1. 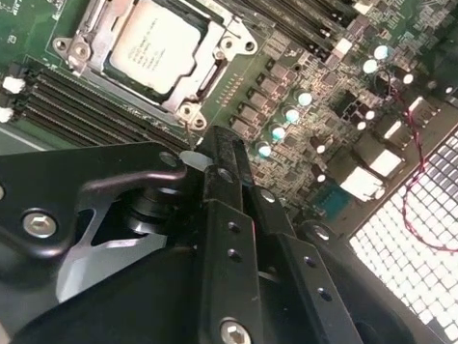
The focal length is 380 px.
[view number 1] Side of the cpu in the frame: left.
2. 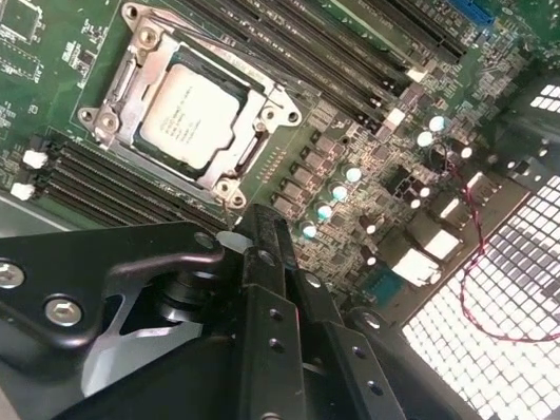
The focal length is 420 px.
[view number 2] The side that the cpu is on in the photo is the left.
